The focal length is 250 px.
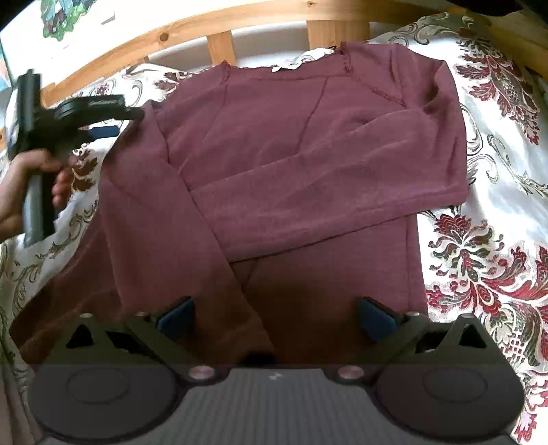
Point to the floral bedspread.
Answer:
(496, 239)

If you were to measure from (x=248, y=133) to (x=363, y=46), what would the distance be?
9.47 inches

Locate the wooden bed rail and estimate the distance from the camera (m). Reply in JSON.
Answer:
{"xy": [192, 30], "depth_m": 0.350}

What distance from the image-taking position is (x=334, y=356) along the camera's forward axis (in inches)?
5.51

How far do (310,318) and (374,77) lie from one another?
302 mm

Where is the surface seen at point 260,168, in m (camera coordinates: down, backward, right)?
(-0.066, -0.239, -0.016)

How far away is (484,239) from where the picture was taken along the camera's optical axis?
15.5 cm

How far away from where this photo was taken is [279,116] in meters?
0.27

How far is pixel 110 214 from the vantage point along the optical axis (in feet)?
0.75

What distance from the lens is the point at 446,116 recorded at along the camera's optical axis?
19.3 cm

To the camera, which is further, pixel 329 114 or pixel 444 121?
pixel 329 114

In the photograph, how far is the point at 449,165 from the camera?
19.0 centimetres

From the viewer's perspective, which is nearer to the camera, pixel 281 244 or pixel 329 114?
pixel 281 244

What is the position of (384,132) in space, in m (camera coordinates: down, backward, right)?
(-0.102, -0.216, 0.104)

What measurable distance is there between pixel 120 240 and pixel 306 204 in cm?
17.9

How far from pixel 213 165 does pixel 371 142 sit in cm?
16.1

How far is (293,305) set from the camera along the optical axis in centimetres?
16.7

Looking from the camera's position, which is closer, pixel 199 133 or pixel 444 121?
pixel 444 121

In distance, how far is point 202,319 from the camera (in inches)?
6.52
